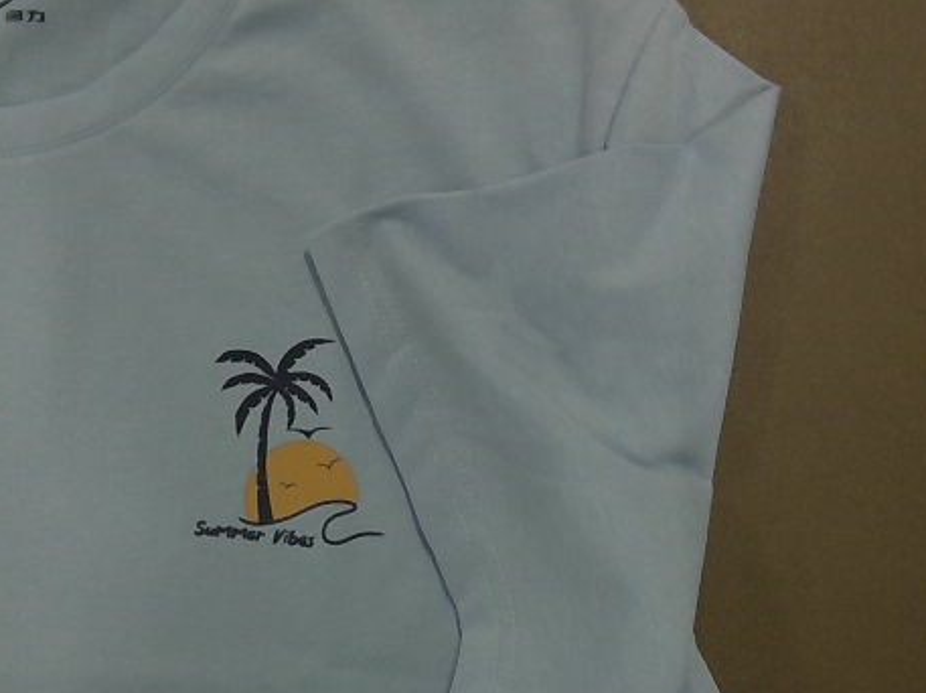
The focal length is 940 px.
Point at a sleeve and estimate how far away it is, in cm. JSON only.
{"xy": [535, 327], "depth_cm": 30.7}
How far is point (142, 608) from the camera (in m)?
0.303
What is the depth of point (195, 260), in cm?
31.9
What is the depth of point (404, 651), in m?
0.294
